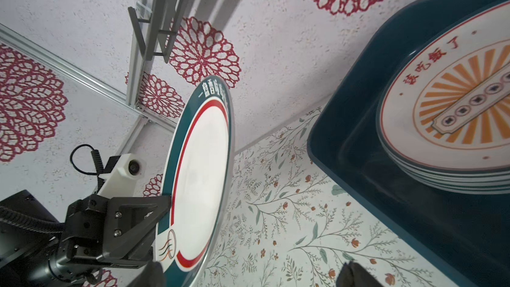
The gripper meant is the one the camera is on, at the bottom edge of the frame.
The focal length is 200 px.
Question: Lateral shift needed to align the end effector with the top plate seen at column 465, row 111 (meters)?
Answer: right by 0.204 meters

Question: How much approach distance remains between the fingertips and the top plate seen at column 465, row 111 (meters)?
Answer: roughly 0.130 meters

Question: Up or down, in the image from the gripper's camera, to point the fingers at the top plate seen at column 465, row 111?
Answer: up

